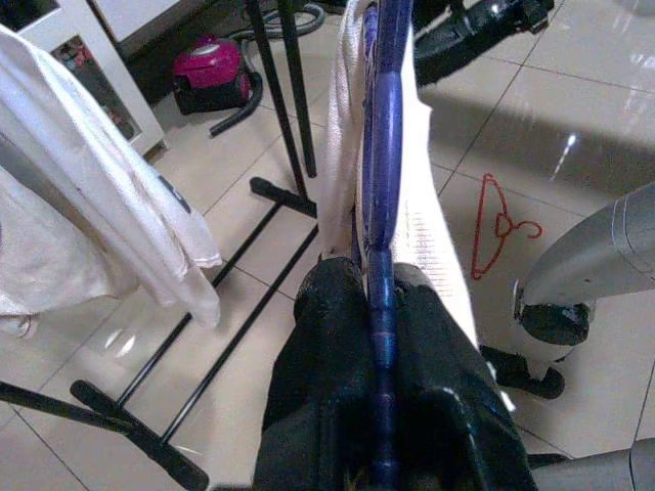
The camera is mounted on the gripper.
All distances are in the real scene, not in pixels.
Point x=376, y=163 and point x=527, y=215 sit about 111.2 centimeters from each other.
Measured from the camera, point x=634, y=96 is 124.4 centimeters away.
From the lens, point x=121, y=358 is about 98.5 centimeters away.
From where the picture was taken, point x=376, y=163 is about 7.2 centimeters away.
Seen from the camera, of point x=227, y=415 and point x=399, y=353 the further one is point x=227, y=415.
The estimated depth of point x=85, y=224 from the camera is 49.5 centimeters.
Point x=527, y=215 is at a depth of 106.5 centimeters.
